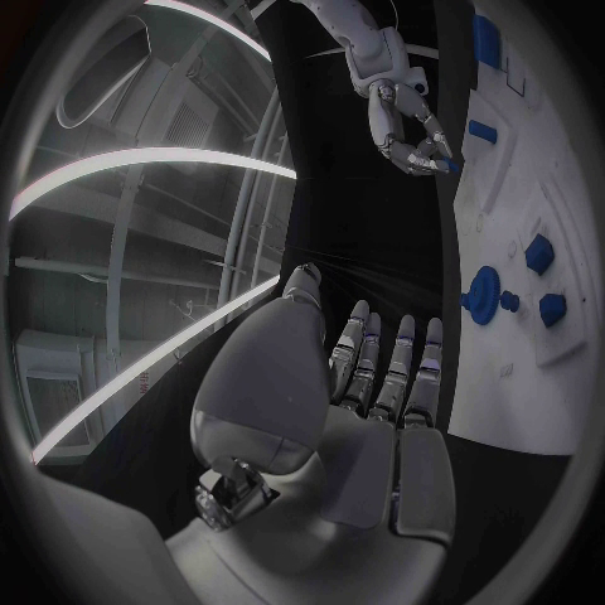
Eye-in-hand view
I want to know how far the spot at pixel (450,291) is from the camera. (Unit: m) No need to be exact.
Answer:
0.26 m
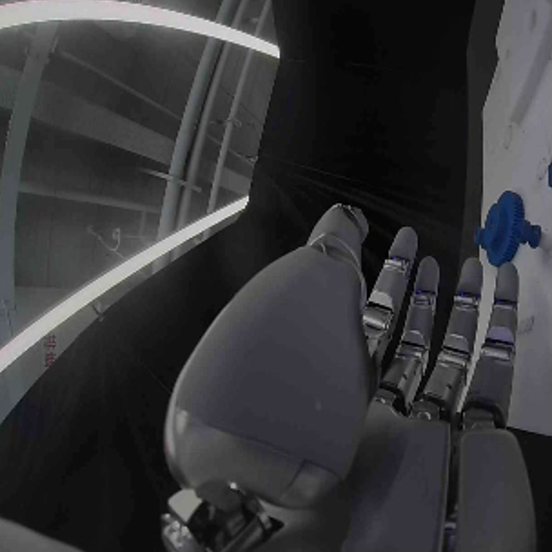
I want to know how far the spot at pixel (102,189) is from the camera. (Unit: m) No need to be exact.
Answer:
2.08 m
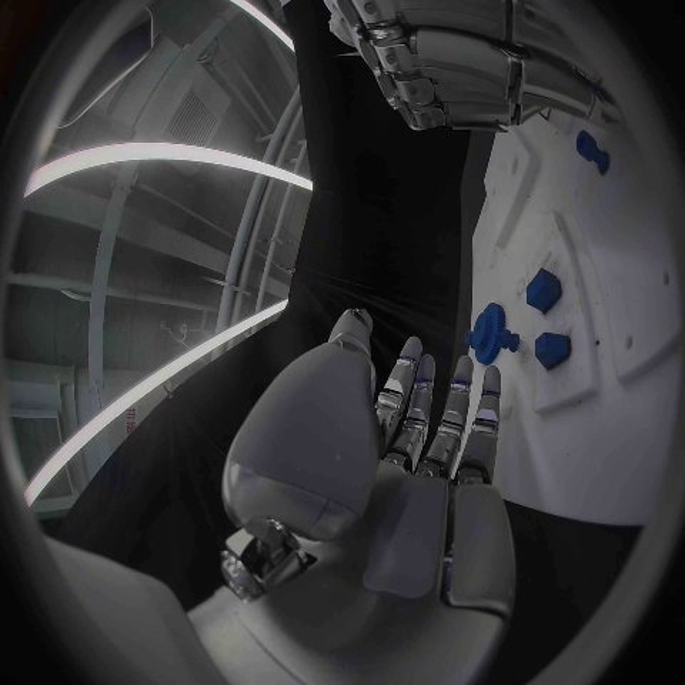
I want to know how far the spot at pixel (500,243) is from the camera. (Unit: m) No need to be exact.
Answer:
0.18 m
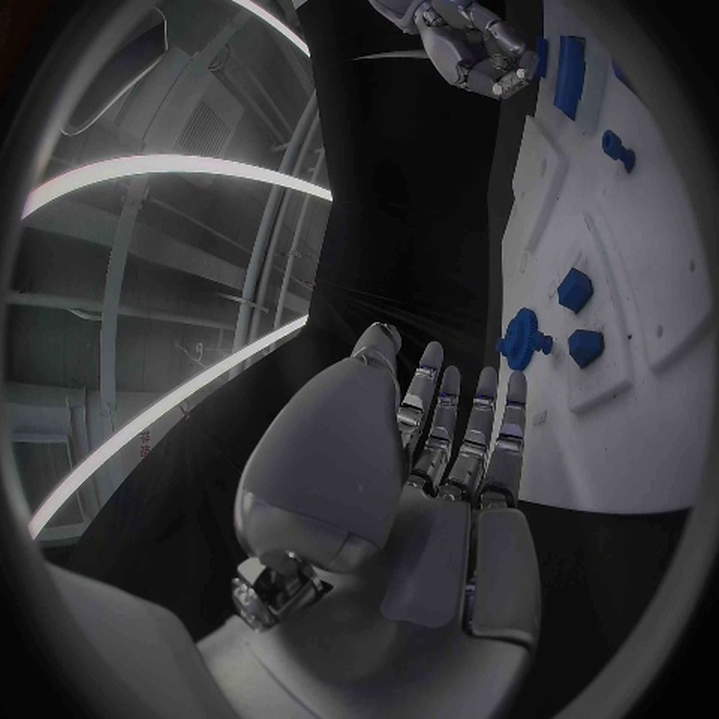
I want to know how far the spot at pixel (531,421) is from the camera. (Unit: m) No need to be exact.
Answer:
0.14 m
